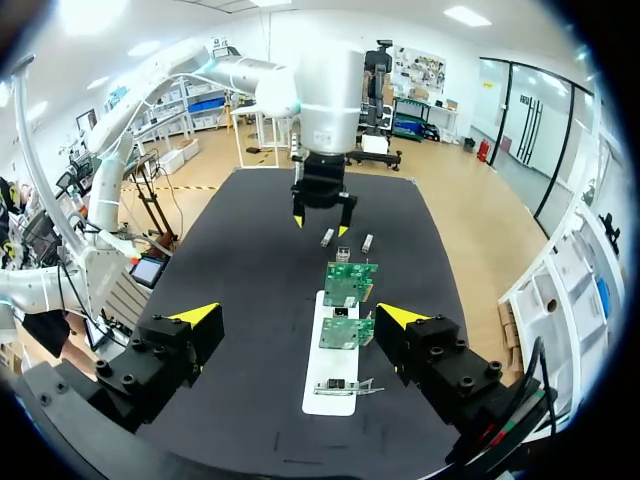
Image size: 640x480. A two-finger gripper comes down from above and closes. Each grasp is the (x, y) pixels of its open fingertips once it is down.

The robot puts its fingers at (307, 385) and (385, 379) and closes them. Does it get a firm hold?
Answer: Yes

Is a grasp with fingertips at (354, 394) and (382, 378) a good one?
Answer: No

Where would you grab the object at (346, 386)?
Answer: [[346, 401], [349, 372]]

